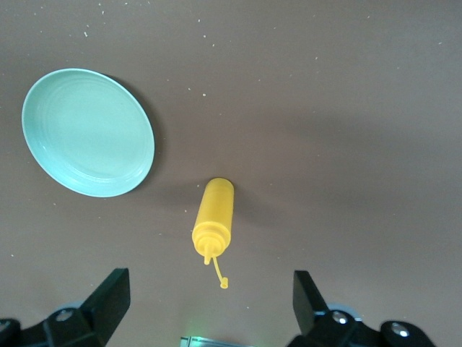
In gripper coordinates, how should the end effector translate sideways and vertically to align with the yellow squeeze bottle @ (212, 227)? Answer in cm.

Left 1.2 cm and down 2.3 cm

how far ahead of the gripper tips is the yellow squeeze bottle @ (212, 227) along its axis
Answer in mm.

171 mm

